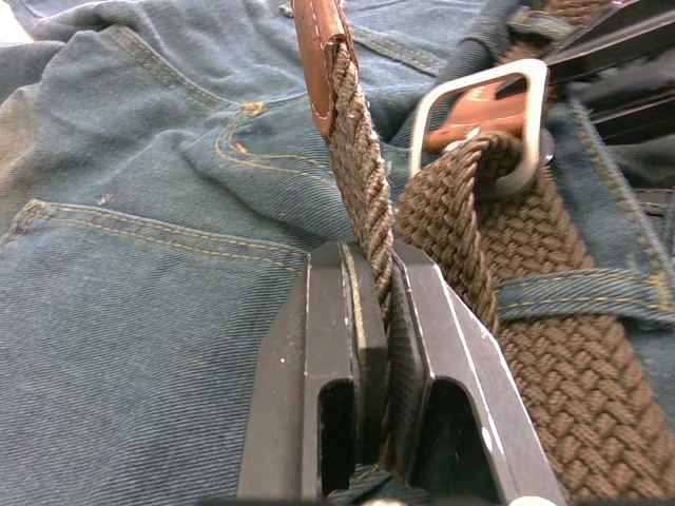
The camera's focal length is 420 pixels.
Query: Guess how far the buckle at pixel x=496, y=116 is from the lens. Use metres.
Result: about 0.122 metres
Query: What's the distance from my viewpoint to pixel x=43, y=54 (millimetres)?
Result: about 226 millimetres
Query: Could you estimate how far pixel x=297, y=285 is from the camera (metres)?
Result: about 0.070 metres
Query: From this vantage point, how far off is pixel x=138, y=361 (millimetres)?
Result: about 133 millimetres
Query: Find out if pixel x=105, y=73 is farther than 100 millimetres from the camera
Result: yes
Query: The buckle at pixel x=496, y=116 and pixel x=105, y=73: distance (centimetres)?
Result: about 19.4 centimetres
